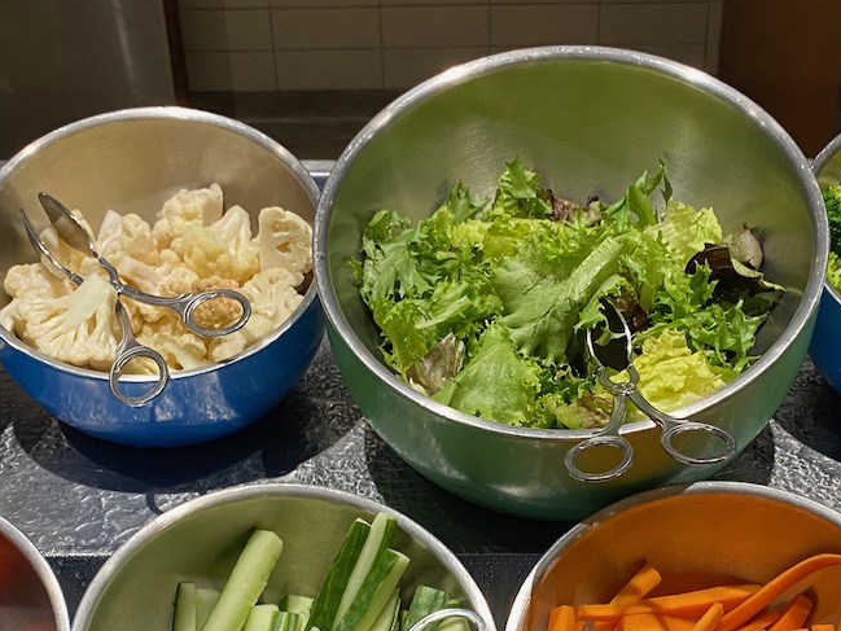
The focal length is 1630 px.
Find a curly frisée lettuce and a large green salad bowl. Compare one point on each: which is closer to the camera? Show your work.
Curly frisée lettuce: pixel (560, 285), depth: about 92.8 cm
Large green salad bowl: pixel (578, 163), depth: about 103.8 cm
Compare the depths: 92.8 < 103.8
Closer to the camera: curly frisée lettuce
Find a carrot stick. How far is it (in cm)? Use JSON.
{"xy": [782, 588], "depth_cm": 86.4}
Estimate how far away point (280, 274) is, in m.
0.989
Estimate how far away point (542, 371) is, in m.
0.896
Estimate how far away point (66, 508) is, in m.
0.963
